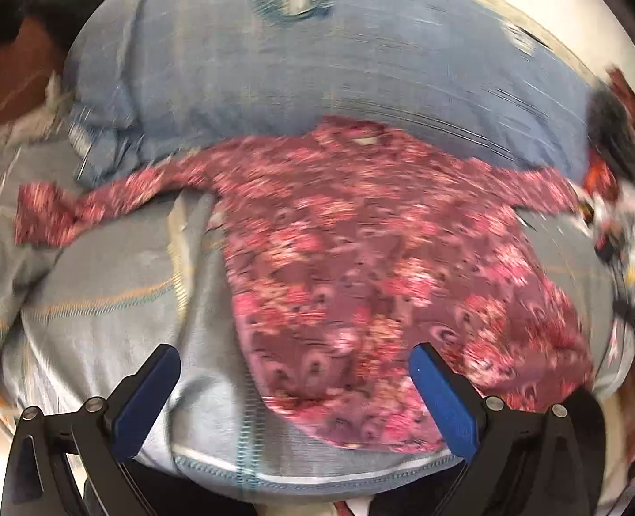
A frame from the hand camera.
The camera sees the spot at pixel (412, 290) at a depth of 23 cm.
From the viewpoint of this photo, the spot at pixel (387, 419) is 16 cm away.
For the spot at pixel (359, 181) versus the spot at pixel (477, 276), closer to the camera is the spot at pixel (477, 276).
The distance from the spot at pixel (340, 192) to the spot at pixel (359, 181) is 5 cm.
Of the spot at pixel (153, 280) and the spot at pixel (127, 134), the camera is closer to the spot at pixel (153, 280).
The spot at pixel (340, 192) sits 34 cm from the camera.
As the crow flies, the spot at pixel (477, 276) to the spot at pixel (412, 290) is 8 cm.
